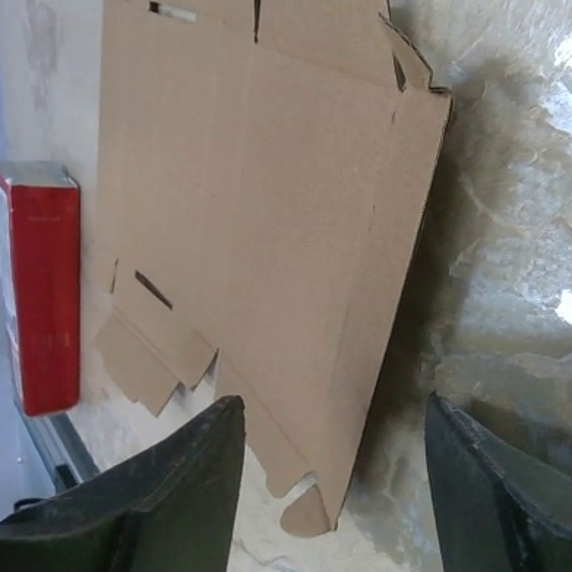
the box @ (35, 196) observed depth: 356 mm
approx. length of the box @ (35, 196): 187 mm
